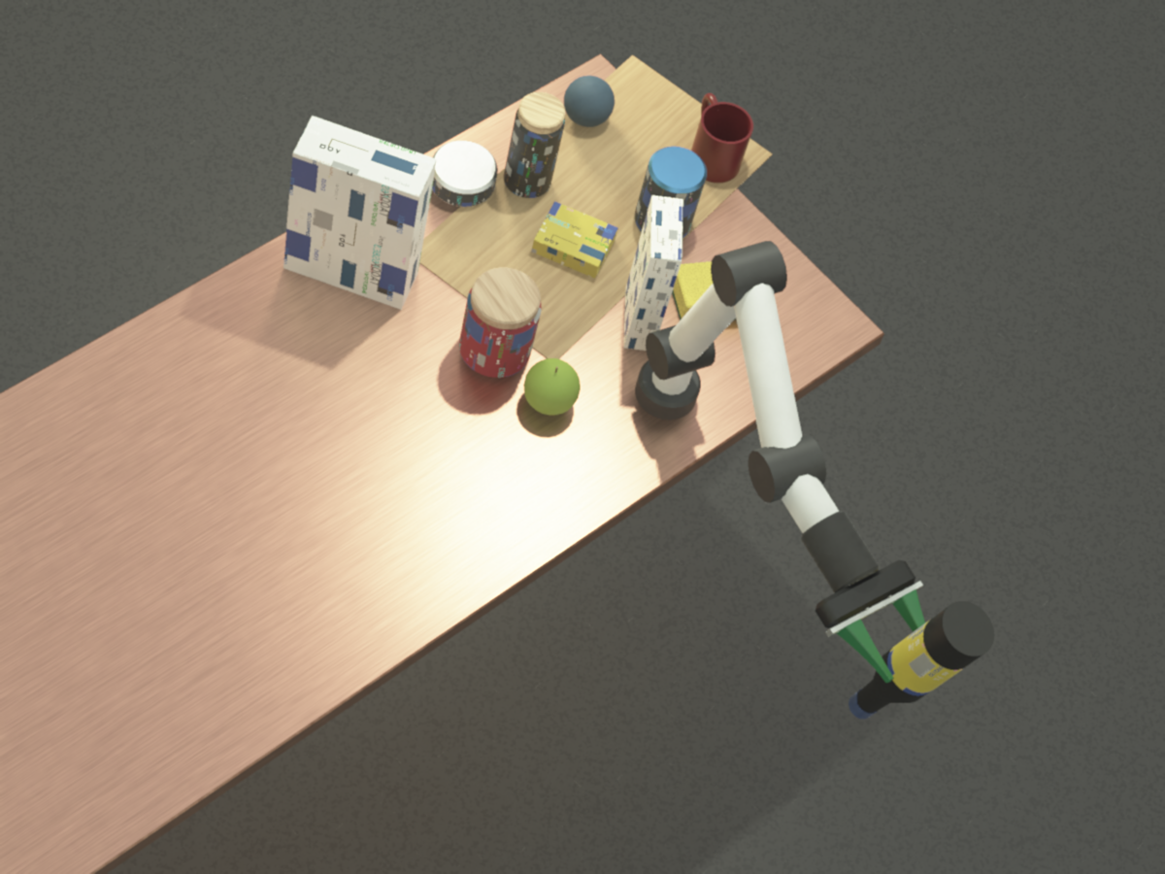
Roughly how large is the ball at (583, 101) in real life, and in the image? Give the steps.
Physical size ~ 6.5 cm
Opposite edges: (563, 101), (614, 101)
Apparent size = 614 - 563 = 51 px
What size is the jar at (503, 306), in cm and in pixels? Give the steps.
Physical size ~ 13.6 cm
Opposite edges: (490, 376), (511, 268)
Apparent size = sqrt((511 - 490)**2 + (376 - 268)**2) = 110 px
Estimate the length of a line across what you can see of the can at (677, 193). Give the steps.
Physical size ~ 7.1 cm
Opposite edges: (643, 184), (698, 199)
Apparent size = sqrt((698 - 643)**2 + (199 - 184)**2) = 57 px
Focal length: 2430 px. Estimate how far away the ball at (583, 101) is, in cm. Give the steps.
Distance from the camera = focal length * physical size / apparent size = 2430 * 6.5 / 51 = 309.7 cm
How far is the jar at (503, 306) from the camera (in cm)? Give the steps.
Distance from the camera = focal length * physical size / apparent size = 2430 * 13.6 / 110 = 300.4 cm
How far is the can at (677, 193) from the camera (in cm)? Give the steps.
Distance from the camera = focal length * physical size / apparent size = 2430 * 7.1 / 57 = 302.7 cm
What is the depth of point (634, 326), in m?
2.943
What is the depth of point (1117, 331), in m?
3.942
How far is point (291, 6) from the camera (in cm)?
404.4
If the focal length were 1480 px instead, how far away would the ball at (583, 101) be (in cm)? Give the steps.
Distance from the camera = focal length * physical size / apparent size = 1480 * 6.5 / 51 = 188.6 cm
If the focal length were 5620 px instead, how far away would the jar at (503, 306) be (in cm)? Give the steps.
Distance from the camera = focal length * physical size / apparent size = 5620 * 13.6 / 110 = 694.8 cm
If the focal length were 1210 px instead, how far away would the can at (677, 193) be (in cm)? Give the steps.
Distance from the camera = focal length * physical size / apparent size = 1210 * 7.1 / 57 = 150.7 cm
